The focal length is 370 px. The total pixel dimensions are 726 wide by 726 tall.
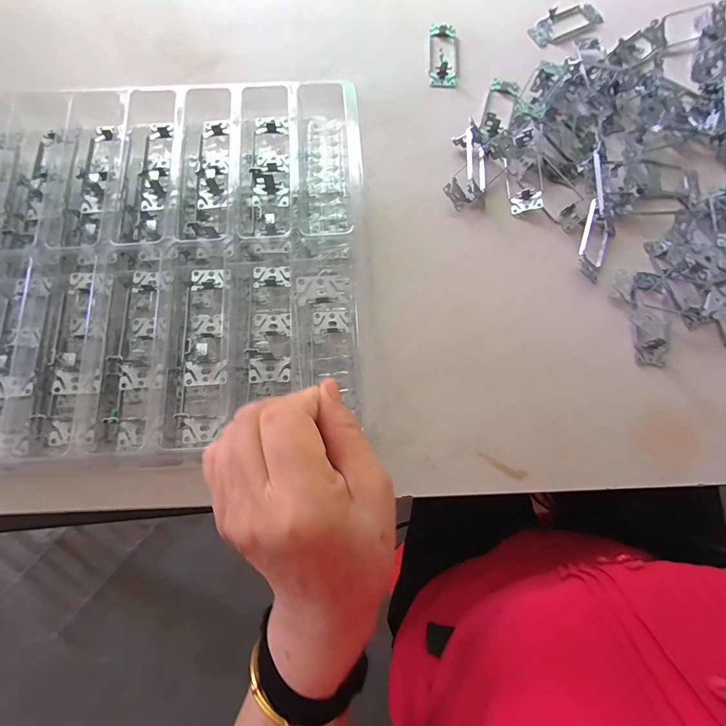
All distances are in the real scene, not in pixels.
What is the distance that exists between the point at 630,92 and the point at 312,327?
49.7 centimetres

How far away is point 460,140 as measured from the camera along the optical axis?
1.445 ft

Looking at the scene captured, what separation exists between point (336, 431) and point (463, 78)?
51.4cm

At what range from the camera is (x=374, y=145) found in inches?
17.74

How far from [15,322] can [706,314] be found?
25.30 inches

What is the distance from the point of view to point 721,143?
0.436 meters

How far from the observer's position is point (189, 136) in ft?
1.189

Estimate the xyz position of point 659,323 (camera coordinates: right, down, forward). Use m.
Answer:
(0.304, -0.040, 0.382)

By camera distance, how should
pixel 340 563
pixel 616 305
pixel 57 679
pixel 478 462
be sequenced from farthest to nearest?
pixel 57 679, pixel 616 305, pixel 478 462, pixel 340 563

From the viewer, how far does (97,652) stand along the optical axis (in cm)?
99.5

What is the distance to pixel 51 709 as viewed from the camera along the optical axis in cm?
91.2

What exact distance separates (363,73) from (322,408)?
49.6 centimetres

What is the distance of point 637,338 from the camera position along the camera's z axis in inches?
15.22

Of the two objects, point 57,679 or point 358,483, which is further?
point 57,679

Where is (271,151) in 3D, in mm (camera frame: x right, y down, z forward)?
(-89, -207, 365)

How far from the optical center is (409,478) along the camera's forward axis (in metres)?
0.359

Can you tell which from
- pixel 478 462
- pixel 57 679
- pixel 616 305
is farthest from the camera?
pixel 57 679

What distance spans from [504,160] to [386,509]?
1.411ft

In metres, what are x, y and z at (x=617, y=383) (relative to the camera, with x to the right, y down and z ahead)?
(0.262, 0.022, 0.385)

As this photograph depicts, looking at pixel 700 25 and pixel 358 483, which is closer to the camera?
pixel 358 483

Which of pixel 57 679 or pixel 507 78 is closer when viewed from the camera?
pixel 507 78

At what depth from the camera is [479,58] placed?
0.494 meters

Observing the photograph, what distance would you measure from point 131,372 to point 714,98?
27.65 inches
